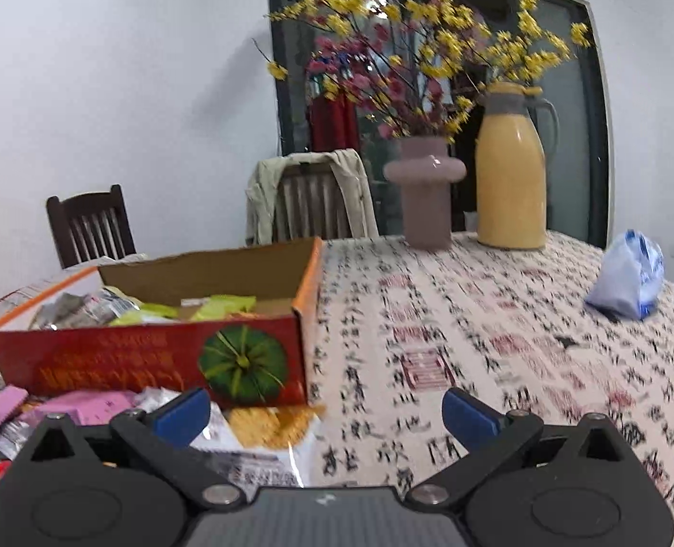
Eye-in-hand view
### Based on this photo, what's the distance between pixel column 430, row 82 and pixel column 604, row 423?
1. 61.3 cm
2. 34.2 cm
1.

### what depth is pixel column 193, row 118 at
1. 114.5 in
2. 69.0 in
2.

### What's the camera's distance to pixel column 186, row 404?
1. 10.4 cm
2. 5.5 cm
1.

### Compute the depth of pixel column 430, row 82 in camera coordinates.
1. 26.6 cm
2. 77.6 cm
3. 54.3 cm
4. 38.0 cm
3.

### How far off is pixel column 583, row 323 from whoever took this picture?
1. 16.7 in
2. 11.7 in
2.

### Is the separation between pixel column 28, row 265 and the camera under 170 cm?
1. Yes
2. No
1.

